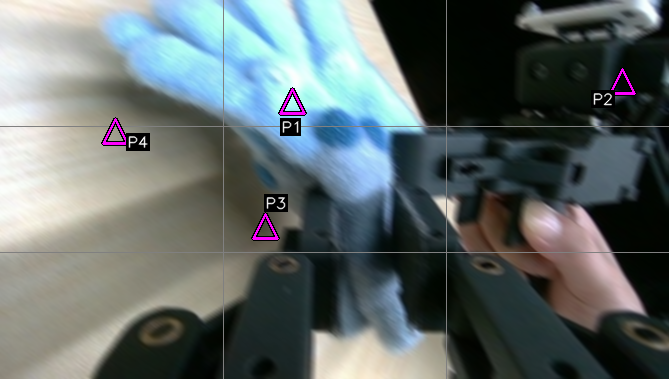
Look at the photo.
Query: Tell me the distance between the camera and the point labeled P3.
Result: 0.147 m
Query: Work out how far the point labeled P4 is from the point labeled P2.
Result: 0.213 m
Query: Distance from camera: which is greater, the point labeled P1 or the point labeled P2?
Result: the point labeled P2
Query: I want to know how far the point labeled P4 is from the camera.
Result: 0.108 m
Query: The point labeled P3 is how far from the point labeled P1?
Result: 0.071 m
